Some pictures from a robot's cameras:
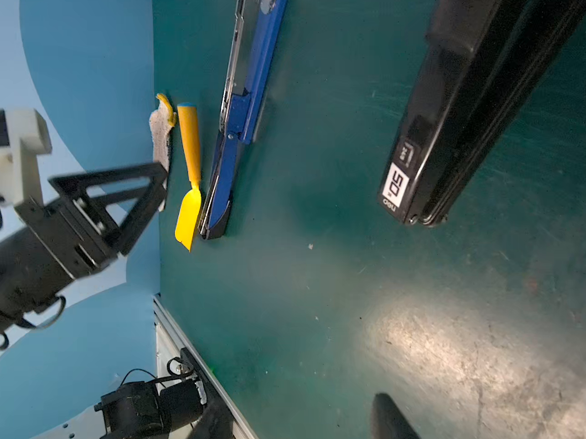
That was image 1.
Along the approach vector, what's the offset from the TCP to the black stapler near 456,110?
3 inches
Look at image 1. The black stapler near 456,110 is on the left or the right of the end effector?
Right
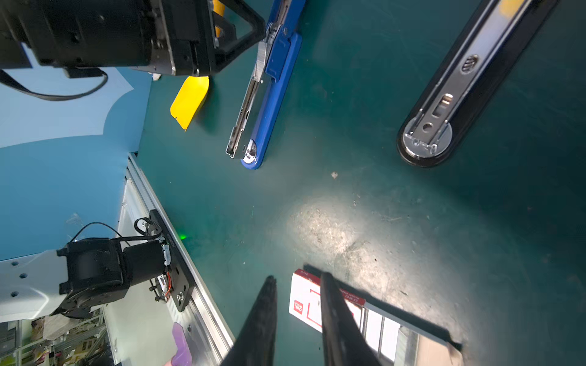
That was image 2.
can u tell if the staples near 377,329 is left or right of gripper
Right
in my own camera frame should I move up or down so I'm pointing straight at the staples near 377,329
Down
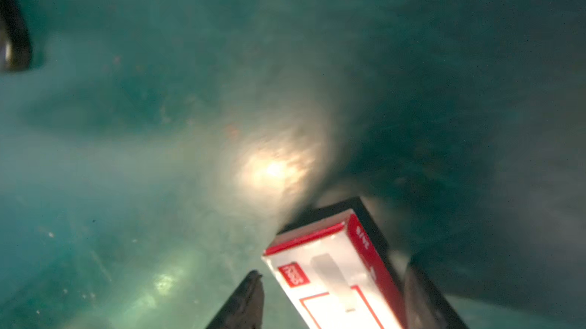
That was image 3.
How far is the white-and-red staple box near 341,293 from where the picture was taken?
4 inches
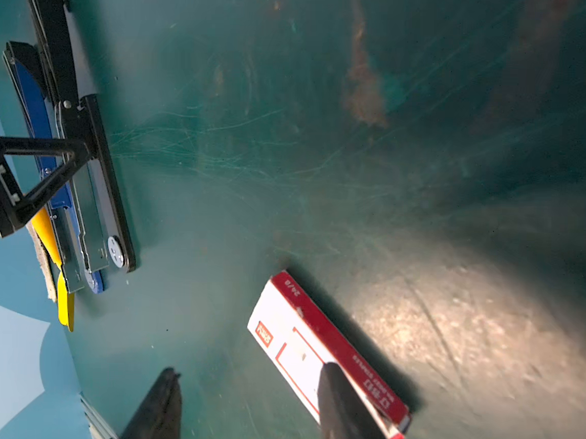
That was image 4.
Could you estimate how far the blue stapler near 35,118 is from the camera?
15 inches
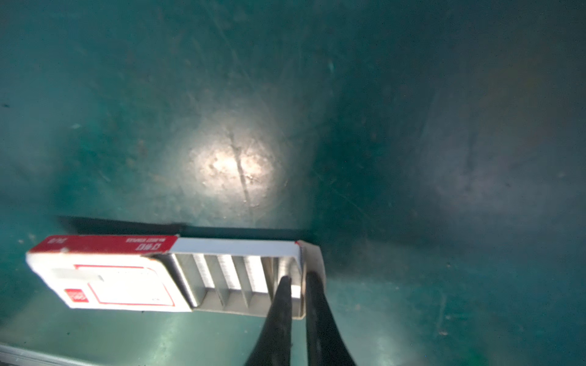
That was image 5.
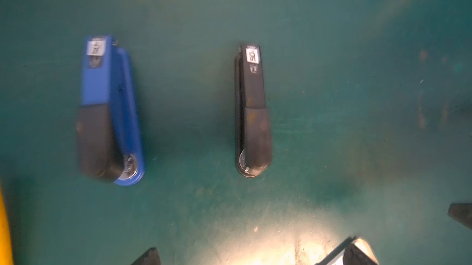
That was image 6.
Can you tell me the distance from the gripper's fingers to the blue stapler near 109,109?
7 inches
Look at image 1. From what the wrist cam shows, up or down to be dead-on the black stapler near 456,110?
Up
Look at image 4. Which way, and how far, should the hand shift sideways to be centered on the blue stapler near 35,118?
9 inches left
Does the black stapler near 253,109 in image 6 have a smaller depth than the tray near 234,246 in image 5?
No
